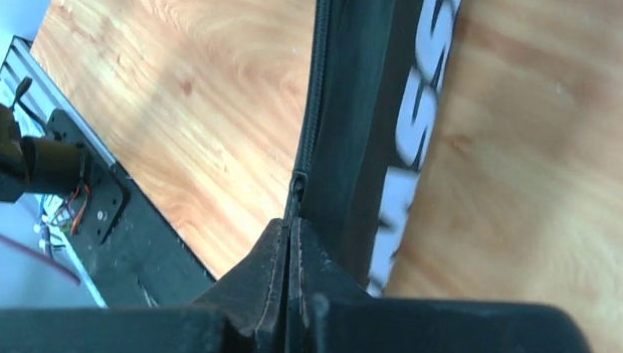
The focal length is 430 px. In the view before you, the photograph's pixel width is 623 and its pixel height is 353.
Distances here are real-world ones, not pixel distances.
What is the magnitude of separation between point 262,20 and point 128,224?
0.245 meters

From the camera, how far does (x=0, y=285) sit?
567 mm

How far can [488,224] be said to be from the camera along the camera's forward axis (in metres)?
0.263

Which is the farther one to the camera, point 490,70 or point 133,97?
point 133,97

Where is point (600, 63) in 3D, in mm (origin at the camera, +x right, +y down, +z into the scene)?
(158, -62, 242)

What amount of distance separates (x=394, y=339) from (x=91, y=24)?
60.3cm

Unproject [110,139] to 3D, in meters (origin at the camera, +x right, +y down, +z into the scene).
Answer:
(-0.229, -0.042, 0.476)

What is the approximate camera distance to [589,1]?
249mm

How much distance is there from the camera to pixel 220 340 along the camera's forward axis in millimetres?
34

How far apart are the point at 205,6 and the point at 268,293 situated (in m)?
0.397

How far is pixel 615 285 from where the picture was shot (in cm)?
22.8

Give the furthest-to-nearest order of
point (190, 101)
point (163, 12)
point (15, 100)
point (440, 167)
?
point (15, 100) > point (163, 12) > point (190, 101) > point (440, 167)

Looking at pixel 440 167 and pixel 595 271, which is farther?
pixel 440 167

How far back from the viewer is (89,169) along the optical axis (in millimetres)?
470

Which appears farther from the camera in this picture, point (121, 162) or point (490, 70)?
point (121, 162)

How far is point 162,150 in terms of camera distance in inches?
16.78

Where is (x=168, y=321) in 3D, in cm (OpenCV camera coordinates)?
(-1.1, 1.1, 3.3)

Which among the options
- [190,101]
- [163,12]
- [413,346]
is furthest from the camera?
[163,12]

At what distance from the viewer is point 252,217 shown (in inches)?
14.05

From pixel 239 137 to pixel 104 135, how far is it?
20.8 centimetres

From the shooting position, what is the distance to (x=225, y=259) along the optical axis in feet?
1.206

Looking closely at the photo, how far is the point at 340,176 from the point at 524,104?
0.157m

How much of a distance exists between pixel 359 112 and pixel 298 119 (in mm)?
182
